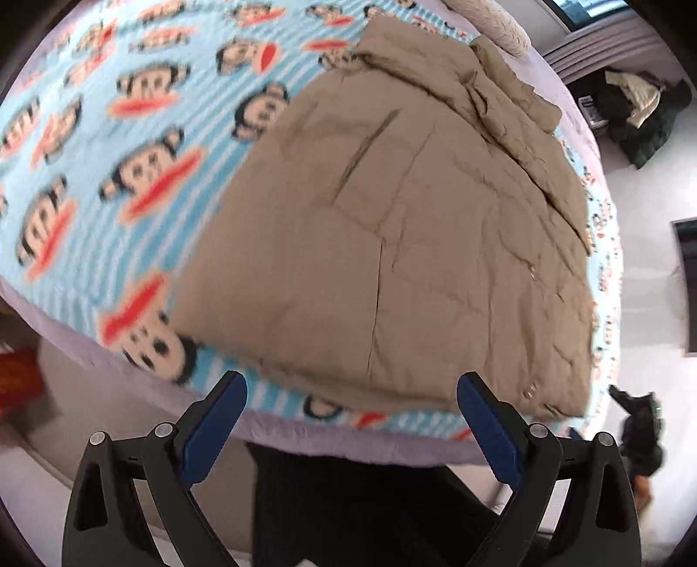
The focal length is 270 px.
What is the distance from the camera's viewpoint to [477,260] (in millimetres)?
195

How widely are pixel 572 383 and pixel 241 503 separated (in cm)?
99.2

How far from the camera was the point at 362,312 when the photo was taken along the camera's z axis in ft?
0.51

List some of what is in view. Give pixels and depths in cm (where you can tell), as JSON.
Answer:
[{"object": "pale floor", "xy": [645, 269]}, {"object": "large tan quilted coat", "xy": [414, 226], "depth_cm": 17.9}, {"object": "blue striped blanket", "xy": [109, 144]}]

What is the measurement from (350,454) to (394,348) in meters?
0.11

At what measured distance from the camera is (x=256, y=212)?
149 millimetres

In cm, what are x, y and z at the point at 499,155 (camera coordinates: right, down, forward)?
(18.2, -17.4, 26.1)

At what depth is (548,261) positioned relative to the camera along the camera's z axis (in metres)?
0.26

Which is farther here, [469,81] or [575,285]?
[575,285]

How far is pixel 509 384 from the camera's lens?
0.19 meters

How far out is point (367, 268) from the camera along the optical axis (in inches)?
6.37

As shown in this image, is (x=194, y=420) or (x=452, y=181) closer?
(x=194, y=420)

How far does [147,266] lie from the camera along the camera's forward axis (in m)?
0.13

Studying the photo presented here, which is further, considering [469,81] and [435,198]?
[469,81]

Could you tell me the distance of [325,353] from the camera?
0.478ft

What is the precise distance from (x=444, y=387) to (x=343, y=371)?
2.83 inches

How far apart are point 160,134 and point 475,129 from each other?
0.33 m

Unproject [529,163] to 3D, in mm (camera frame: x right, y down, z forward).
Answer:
(252, -189, 283)
